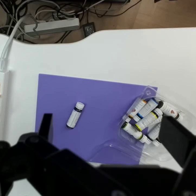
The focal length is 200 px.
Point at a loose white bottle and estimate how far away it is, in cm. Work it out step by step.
Position in the image: (75, 115)
Edges: (69, 128), (81, 102)
Size in pixels = sqrt((81 - 69)^2 + (128 - 102)^2) = 29 px
True size: about 8.1 cm
Depth = focal length * true size / size in pixels = 200 * 8.1 / 29 = 55.9 cm
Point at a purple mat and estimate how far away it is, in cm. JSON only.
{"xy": [61, 89], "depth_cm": 54.7}
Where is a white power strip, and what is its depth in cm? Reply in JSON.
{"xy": [4, 79], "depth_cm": 51.9}
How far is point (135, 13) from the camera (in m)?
1.288
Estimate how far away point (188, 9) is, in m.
1.270
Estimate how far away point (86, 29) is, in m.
1.283
